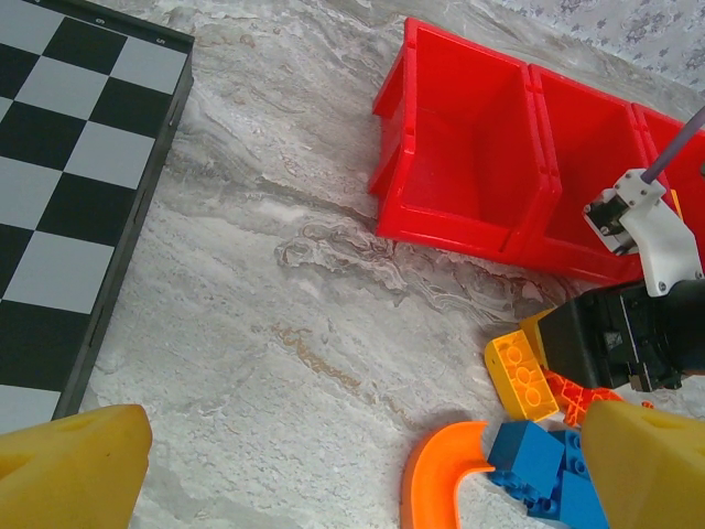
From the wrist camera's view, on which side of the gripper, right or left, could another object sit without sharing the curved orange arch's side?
Left

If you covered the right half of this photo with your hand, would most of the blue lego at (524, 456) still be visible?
No

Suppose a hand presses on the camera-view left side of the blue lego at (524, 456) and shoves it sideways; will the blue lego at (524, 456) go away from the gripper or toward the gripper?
Away from the gripper

